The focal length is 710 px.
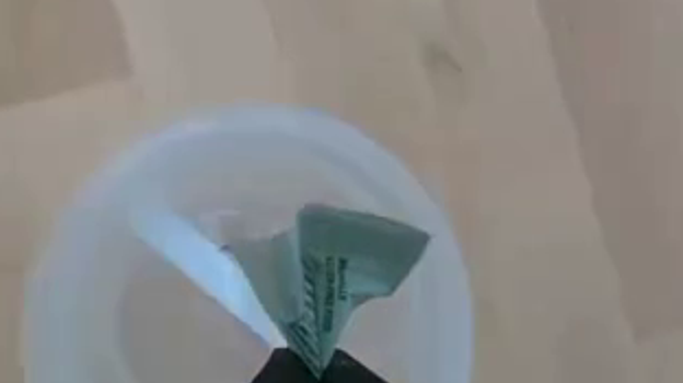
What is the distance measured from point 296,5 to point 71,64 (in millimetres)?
72

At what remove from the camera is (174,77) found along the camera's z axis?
212 millimetres

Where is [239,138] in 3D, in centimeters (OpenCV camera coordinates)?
(-2.6, -1.3, 17.4)

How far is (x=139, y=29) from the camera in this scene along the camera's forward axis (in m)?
0.211

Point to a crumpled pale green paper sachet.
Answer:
[336, 270]

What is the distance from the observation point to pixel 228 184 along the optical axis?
0.173m

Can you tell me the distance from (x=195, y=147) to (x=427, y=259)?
0.063 m

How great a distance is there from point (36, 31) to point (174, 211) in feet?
0.260

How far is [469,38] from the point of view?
0.246m

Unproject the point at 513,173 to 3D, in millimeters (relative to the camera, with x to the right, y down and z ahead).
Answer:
(55, -5, 245)

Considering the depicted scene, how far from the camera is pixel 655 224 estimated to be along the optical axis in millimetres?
260

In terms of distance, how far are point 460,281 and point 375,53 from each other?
0.292ft

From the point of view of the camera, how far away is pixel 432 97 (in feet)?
0.784

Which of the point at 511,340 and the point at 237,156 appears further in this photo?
the point at 511,340

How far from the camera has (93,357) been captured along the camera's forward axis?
154 mm

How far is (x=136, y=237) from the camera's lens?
163 millimetres

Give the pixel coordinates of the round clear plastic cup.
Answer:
[82,351]

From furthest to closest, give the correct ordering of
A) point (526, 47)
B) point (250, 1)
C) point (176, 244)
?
point (526, 47) → point (250, 1) → point (176, 244)

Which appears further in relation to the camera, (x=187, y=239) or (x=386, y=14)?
(x=386, y=14)
